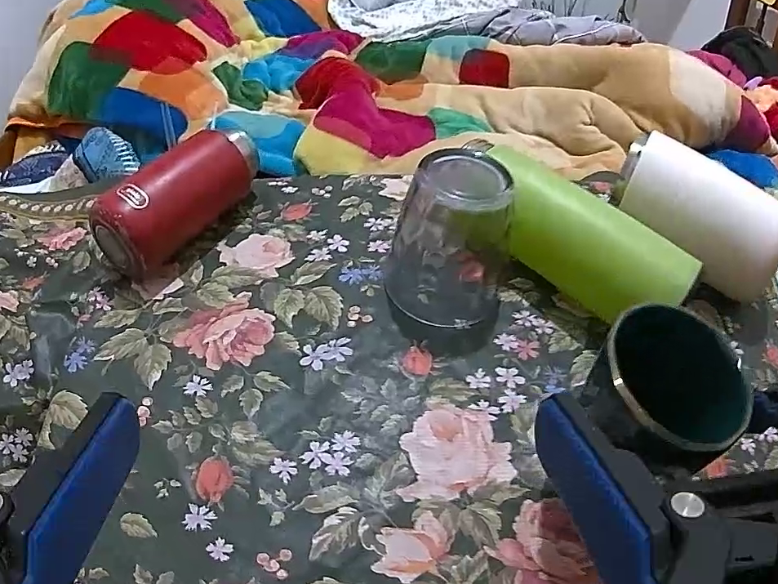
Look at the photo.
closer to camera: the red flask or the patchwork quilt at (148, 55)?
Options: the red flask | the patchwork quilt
the red flask

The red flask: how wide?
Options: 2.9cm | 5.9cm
5.9cm

